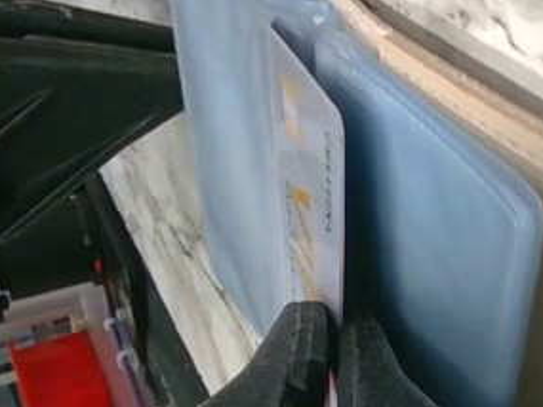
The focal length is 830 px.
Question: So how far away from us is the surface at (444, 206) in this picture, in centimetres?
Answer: Around 10.7 centimetres

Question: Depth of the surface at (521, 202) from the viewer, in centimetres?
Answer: Around 9.2 centimetres

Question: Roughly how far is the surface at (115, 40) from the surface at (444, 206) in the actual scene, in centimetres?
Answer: Around 13.7 centimetres

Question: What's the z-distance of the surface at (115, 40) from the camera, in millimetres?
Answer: Around 221 millimetres

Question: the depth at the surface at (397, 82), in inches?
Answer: Around 4.6 inches

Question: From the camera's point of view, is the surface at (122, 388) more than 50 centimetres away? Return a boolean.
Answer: True

